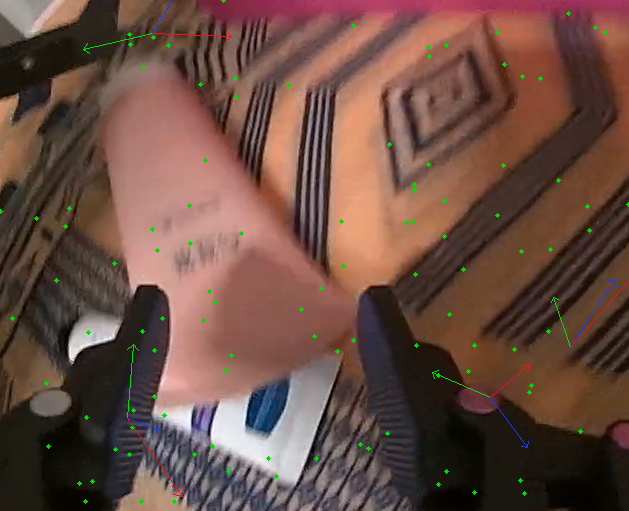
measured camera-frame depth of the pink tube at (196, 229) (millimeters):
154
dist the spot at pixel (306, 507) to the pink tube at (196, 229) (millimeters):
85
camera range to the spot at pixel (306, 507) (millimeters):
129
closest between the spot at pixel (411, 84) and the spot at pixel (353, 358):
spot at pixel (353, 358)
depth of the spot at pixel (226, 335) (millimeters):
142
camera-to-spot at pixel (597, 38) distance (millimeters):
145
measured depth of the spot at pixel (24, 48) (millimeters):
159
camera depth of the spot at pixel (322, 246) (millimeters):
166
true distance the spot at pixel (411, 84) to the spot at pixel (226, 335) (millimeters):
105
